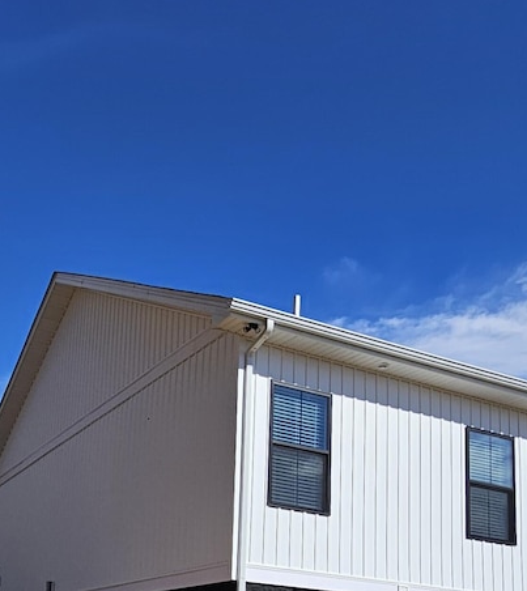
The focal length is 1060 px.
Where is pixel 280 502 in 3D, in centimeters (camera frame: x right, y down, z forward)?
(17, 209, 1059)

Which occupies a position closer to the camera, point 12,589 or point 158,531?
point 158,531

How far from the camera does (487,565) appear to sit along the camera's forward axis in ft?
39.9

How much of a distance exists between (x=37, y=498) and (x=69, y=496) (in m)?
2.03

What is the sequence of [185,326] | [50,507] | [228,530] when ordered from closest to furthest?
1. [228,530]
2. [185,326]
3. [50,507]

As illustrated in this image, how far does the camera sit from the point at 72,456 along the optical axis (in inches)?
625

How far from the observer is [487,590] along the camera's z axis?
12044 mm

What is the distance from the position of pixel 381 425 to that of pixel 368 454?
1.29ft

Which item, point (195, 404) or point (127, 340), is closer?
point (195, 404)

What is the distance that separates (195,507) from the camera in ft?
36.6

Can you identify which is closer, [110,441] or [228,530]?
[228,530]

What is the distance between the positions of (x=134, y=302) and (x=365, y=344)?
428 cm

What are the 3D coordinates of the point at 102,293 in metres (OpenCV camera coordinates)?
(-2.36, -0.03, 15.47)

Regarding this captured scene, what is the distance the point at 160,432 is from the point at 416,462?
3.05 meters

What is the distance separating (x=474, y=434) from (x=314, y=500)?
2607mm

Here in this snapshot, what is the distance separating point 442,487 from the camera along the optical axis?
39.4 ft

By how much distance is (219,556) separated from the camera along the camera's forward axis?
34.1ft

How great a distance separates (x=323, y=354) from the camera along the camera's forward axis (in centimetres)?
1128

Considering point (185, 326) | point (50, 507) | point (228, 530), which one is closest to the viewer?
point (228, 530)

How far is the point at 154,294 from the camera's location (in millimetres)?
12908

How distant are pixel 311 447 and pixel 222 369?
1.24 meters

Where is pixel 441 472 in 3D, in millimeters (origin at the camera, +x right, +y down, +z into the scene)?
(2031, 2025, 12061)

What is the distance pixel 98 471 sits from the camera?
47.4 ft
